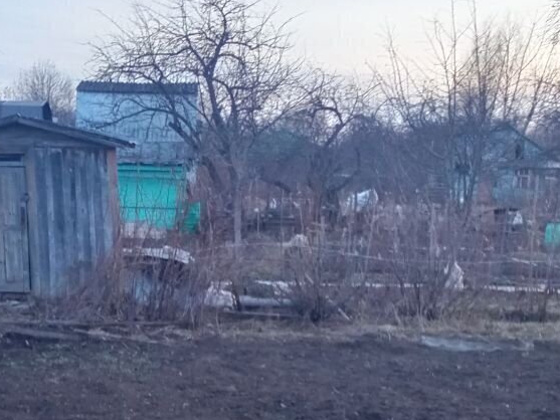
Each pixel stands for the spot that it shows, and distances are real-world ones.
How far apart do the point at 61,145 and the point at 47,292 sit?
5.73 feet

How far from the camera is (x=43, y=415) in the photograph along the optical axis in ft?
22.7

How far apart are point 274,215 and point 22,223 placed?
383 centimetres

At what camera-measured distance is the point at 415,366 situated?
9168 mm

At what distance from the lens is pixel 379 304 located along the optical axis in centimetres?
1190

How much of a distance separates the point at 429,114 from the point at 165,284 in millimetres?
11277

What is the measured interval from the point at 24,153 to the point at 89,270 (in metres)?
1.62

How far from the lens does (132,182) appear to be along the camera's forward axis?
18205 mm

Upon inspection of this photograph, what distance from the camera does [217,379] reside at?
829 centimetres

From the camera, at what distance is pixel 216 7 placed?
67.1ft

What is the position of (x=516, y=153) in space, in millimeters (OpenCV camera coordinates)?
(5214, -1262, 23278)

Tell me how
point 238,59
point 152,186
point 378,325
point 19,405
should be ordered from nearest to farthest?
point 19,405 → point 378,325 → point 152,186 → point 238,59

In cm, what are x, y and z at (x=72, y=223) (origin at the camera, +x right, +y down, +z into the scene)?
(-242, 16, 1160)

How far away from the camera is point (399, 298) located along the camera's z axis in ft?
39.1

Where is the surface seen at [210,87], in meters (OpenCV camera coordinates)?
(-1.45, -2.56, 21.06)

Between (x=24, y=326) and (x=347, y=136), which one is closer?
(x=24, y=326)

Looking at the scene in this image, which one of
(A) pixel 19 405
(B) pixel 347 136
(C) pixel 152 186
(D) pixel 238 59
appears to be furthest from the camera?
(B) pixel 347 136

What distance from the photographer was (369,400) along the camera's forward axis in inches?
305

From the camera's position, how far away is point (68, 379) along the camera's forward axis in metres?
8.08

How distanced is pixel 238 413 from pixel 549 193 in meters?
7.89

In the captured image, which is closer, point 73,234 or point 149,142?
point 73,234

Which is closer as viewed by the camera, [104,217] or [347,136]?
[104,217]

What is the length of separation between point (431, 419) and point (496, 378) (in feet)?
5.49
